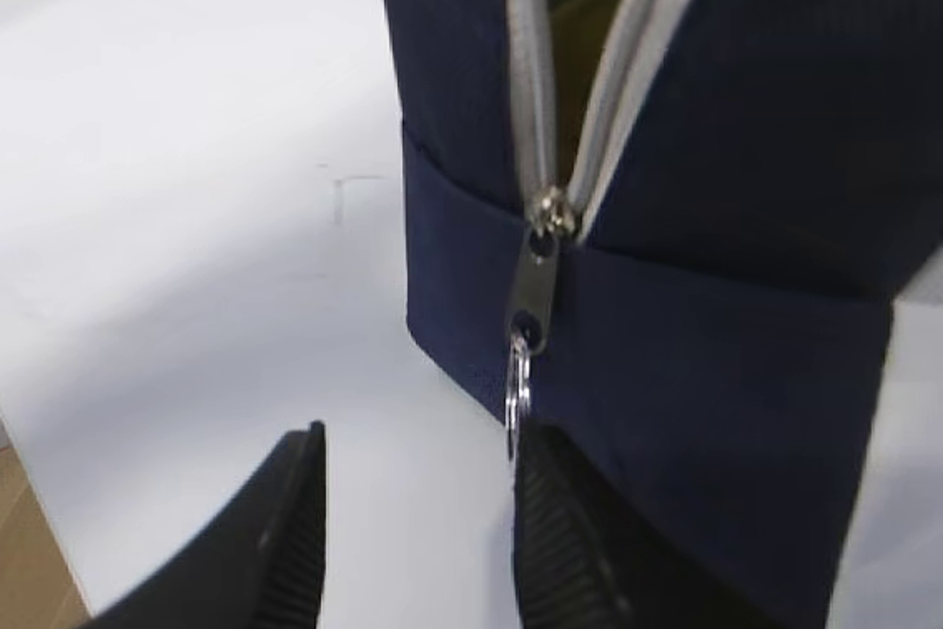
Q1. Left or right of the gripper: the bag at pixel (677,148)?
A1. right

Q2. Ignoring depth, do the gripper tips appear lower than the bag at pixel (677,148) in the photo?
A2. yes

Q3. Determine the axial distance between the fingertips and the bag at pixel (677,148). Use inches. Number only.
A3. 0.5

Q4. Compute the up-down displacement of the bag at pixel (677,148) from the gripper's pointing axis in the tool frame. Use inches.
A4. 1.8 up

